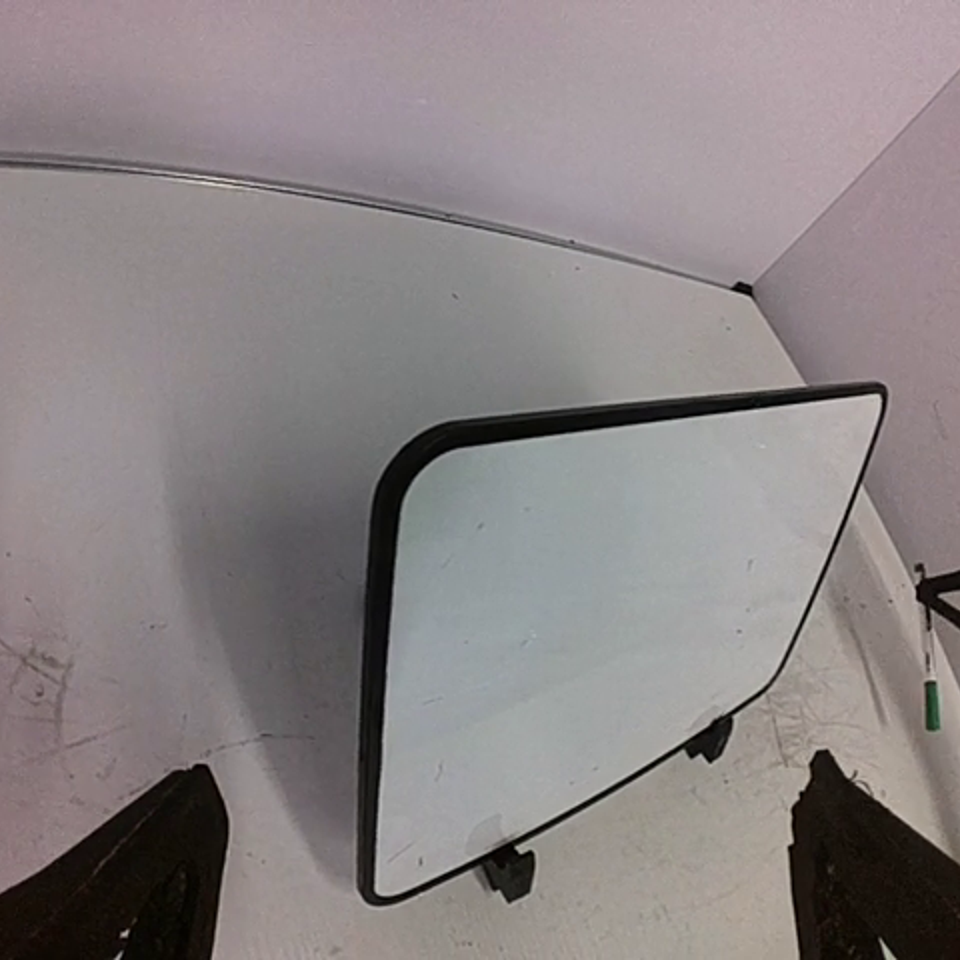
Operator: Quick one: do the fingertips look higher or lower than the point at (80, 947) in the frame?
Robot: In the frame, the fingertips appear higher than the point at (80, 947).
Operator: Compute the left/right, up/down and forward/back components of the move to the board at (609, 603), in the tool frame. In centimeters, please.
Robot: It's 3 cm to the right, 5 cm down and 13 cm forward in the gripper's frame.
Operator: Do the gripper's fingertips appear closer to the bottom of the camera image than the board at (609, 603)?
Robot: Yes.
